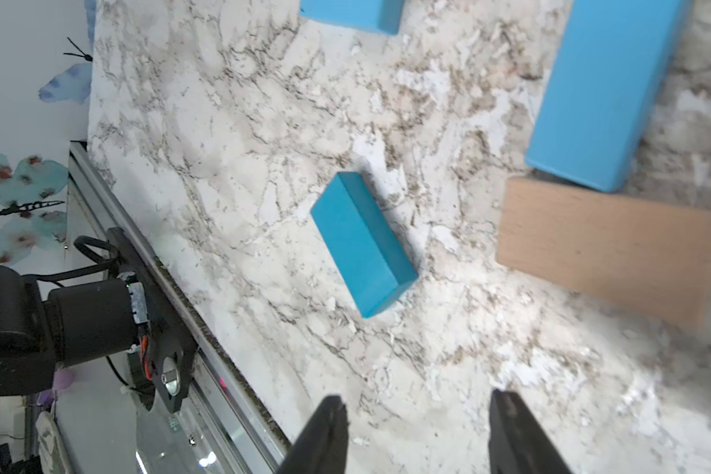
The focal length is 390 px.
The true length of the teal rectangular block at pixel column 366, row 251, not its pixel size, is 2.4 inches.
